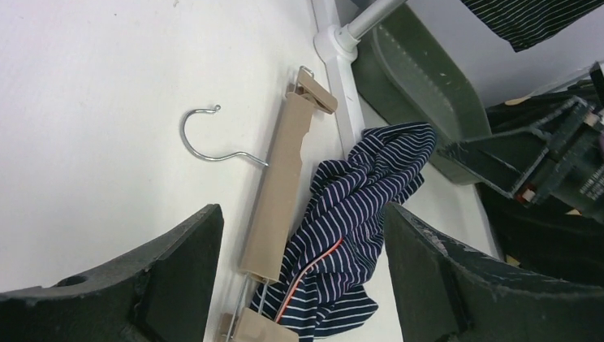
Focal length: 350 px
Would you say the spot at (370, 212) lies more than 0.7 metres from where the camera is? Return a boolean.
False
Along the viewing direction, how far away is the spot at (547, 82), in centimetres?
The camera sees the spot at (547, 82) at a depth of 80 centimetres.
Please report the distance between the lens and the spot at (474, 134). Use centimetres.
The camera sees the spot at (474, 134) at a depth of 67 centimetres.
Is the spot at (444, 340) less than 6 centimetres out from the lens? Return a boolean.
False
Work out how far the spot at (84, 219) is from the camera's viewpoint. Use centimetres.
Relative to the camera, the spot at (84, 219) sits at a depth of 20 centimetres.
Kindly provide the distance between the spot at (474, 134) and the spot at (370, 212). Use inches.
The estimated distance from the spot at (370, 212) to the spot at (474, 134) is 19 inches.
